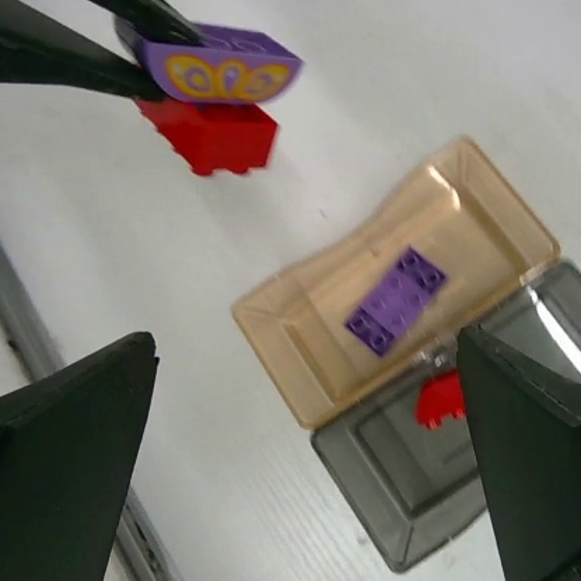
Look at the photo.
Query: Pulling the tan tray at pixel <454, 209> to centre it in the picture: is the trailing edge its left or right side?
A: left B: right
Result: B: right
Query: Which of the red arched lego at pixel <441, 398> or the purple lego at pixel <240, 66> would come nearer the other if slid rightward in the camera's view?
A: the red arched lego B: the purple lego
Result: B: the purple lego
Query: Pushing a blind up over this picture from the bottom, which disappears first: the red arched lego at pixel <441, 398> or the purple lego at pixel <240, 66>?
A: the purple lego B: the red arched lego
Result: B: the red arched lego
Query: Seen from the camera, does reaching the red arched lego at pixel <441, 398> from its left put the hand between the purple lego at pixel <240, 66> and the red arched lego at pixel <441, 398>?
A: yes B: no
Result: A: yes
